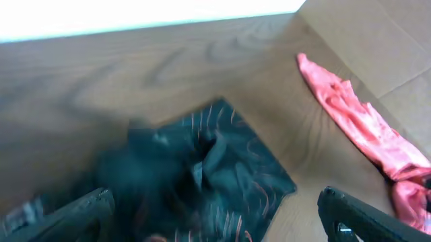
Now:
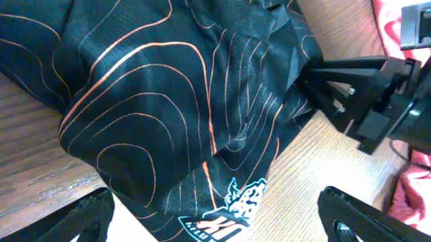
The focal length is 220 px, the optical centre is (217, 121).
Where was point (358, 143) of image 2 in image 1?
hidden
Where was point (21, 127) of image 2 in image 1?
out of view
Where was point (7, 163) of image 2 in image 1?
out of view
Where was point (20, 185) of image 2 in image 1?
out of view
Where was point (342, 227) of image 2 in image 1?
on the gripper
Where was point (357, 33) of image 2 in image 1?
[304, 115]
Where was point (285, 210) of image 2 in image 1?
out of view
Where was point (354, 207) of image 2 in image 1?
on the gripper
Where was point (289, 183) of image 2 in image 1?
out of view
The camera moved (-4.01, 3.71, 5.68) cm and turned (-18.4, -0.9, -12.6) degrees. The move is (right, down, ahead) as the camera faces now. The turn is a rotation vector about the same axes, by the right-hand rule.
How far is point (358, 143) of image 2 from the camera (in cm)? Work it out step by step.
In image 1: hidden, so can't triangulate
Depth ≈ 32.0 cm
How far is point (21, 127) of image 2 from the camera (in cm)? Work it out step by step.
In image 1: out of view, so can't triangulate
Depth ≈ 12.1 cm
